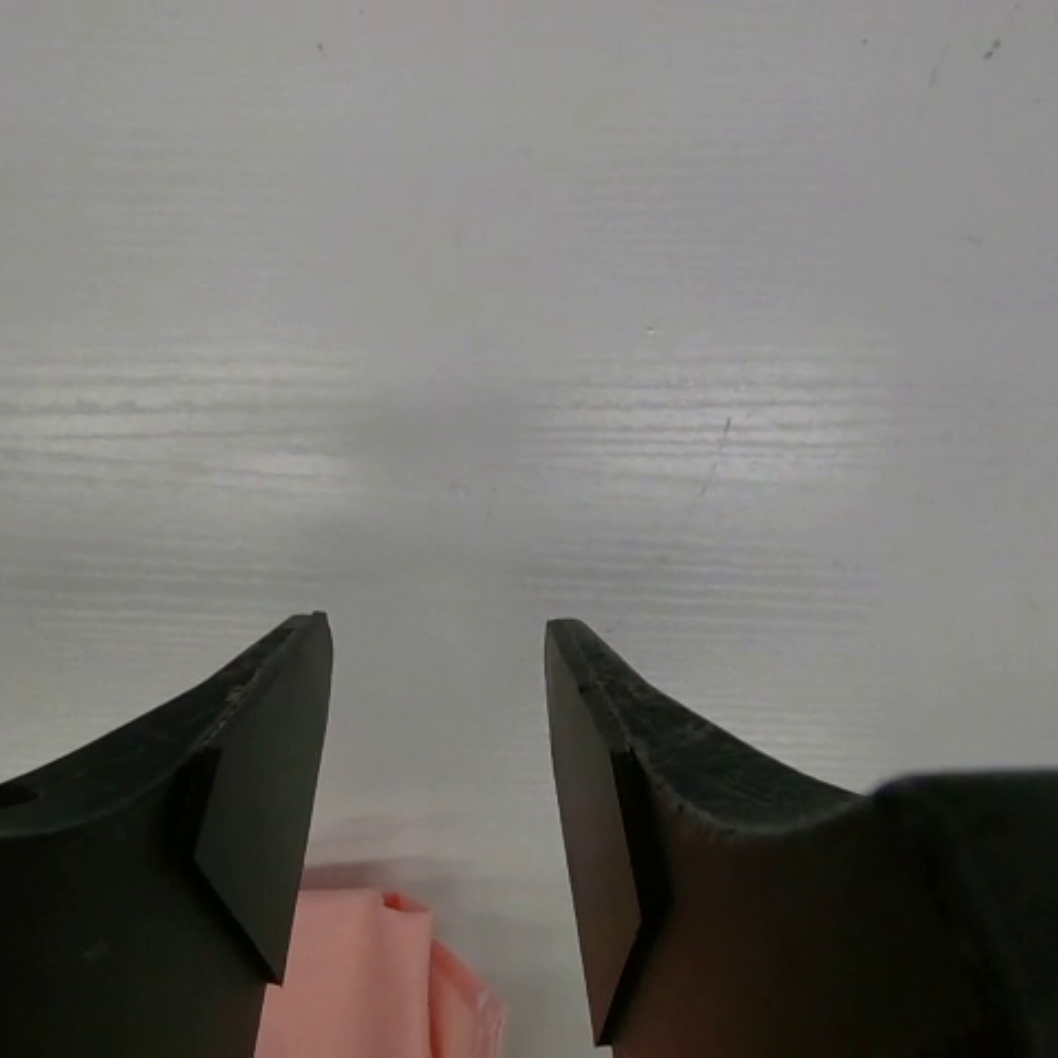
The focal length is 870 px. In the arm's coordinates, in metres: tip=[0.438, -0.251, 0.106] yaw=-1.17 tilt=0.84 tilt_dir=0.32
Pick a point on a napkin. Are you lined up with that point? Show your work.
Napkin: at (386, 995)
Spot straight below the gripper: (419, 583)
Offset right in the picture ≈ -0.011 m
Offset up in the picture ≈ -0.121 m
Picture right, in the arm's axes = (cos(yaw), sin(yaw)) = (cos(-1.17), sin(-1.17)) = (0.390, -0.921)
Picture up, in the arm's axes = (-sin(yaw), cos(yaw)) = (0.921, 0.390)
Move = offset right × picture right + offset up × picture up = -0.011 × (0.390, -0.921) + (-0.121) × (0.921, 0.390) = (-0.116, -0.037) m
Target = tip + move = (0.438, -0.251) + (-0.116, -0.037) = (0.322, -0.288) m
Length of the move = √((-0.116)² + (-0.037)²) = 0.122 m
Lined up (within 0.02 m)? 0.122 ≥ 0.02, so no
